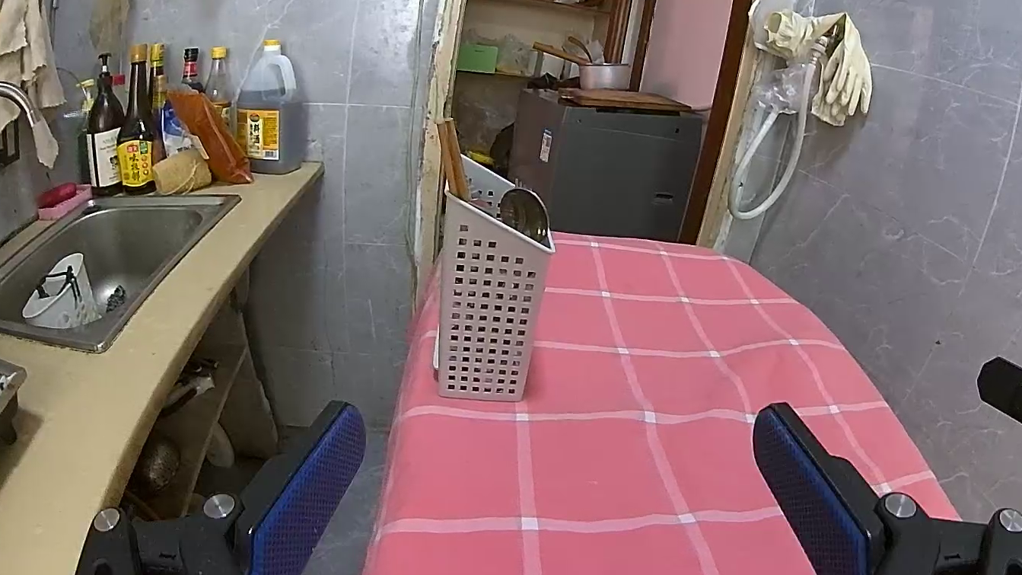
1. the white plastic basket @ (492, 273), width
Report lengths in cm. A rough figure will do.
7 centimeters
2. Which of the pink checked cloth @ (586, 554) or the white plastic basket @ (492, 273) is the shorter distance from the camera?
the pink checked cloth
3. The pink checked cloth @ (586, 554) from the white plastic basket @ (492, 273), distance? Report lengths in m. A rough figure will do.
0.19 meters
